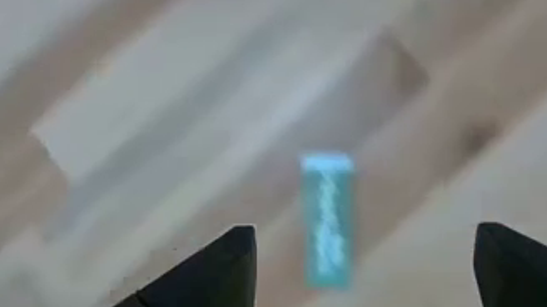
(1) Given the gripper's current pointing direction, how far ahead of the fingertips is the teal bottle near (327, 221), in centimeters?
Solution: 15.0 cm
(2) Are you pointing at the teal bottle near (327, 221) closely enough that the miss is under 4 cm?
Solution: no
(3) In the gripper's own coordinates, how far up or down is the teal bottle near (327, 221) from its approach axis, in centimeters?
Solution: down by 6.9 cm
